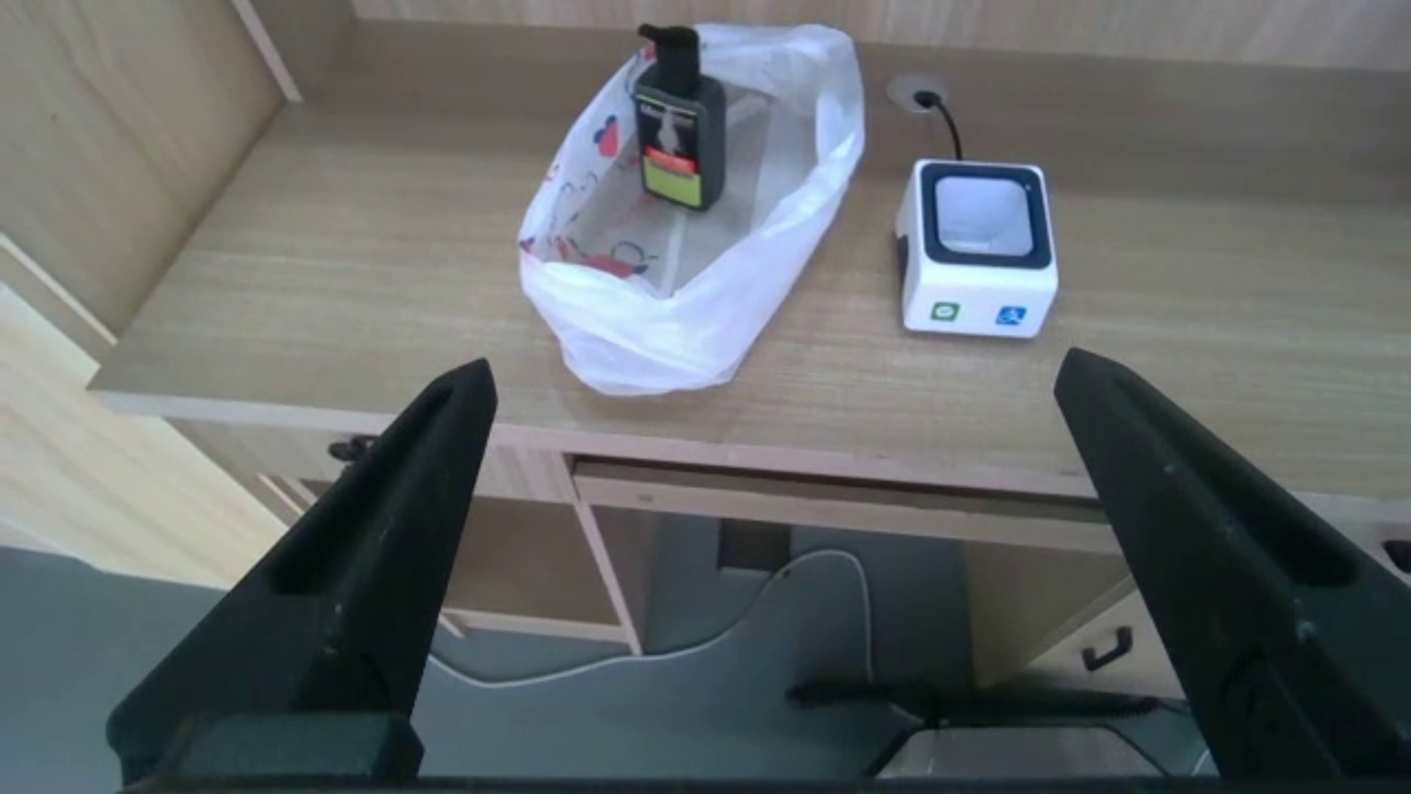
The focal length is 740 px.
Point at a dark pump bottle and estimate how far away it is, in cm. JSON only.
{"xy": [677, 95], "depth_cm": 52.4}
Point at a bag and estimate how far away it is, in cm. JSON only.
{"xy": [677, 329], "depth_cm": 43.9}
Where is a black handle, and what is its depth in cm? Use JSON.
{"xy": [1094, 662], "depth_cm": 82.2}
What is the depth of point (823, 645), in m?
1.12
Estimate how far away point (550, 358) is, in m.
0.52
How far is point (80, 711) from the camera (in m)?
1.11
